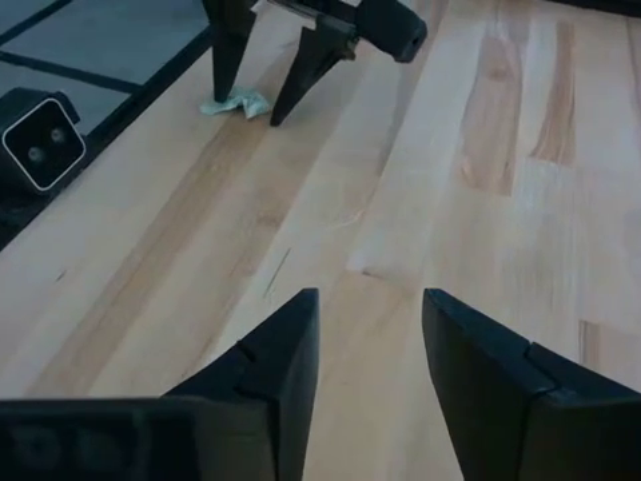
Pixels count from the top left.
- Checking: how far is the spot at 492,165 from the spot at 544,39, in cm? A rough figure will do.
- 21cm
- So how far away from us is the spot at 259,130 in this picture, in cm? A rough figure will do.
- 32cm
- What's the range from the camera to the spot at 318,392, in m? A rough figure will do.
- 0.21m
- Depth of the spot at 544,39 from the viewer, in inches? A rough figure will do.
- 17in
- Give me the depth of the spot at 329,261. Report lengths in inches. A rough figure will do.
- 10in
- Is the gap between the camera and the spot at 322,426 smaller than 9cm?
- no
